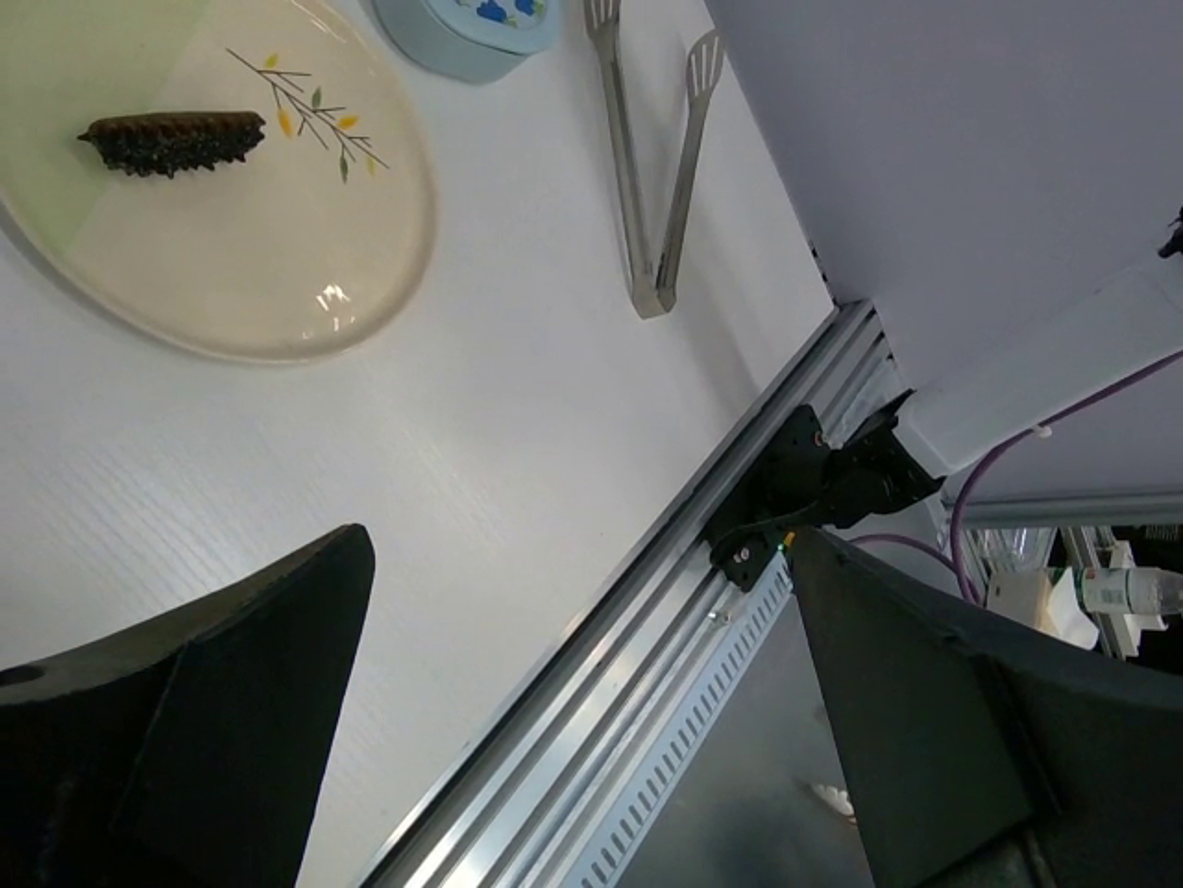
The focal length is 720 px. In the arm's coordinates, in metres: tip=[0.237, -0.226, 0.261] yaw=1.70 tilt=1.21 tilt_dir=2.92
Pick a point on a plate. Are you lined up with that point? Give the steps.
Plate: pixel (272, 258)
Where the gripper would land, going straight down: (222, 570)
Error right in the picture ≈ 0.004 m
Error up in the picture ≈ 0.153 m
Picture right, in the arm's axes = (cos(yaw), sin(yaw)) = (cos(1.70), sin(1.70)) = (-0.129, 0.992)
Picture up, in the arm's axes = (-sin(yaw), cos(yaw)) = (-0.992, -0.129)
Move = error right × picture right + error up × picture up = 0.004 × (-0.129, 0.992) + 0.153 × (-0.992, -0.129) = (-0.152, -0.016) m
Goal = tip + move = (0.237, -0.226) + (-0.152, -0.016) = (0.085, -0.242) m
Distance to move = √((-0.152)² + (-0.016)²) = 0.153 m
Lined up (within 0.02 m)? 0.153 ≥ 0.02, so no
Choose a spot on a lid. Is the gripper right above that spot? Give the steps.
Lid: pixel (540, 28)
Where the gripper would land, going straight down: (222, 570)
Error right in the picture ≈ 0.127 m
Error up in the picture ≈ 0.329 m
Picture right, in the arm's axes = (cos(yaw), sin(yaw)) = (cos(1.70), sin(1.70)) = (-0.129, 0.992)
Picture up, in the arm's axes = (-sin(yaw), cos(yaw)) = (-0.992, -0.129)
Move = error right × picture right + error up × picture up = 0.127 × (-0.129, 0.992) + 0.329 × (-0.992, -0.129) = (-0.343, 0.084) m
Goal = tip + move = (0.237, -0.226) + (-0.343, 0.084) = (-0.106, -0.142) m
Distance to move = √((-0.343)² + 0.084²) = 0.353 m
Lined up (within 0.02 m)? 0.353 ≥ 0.02, so no
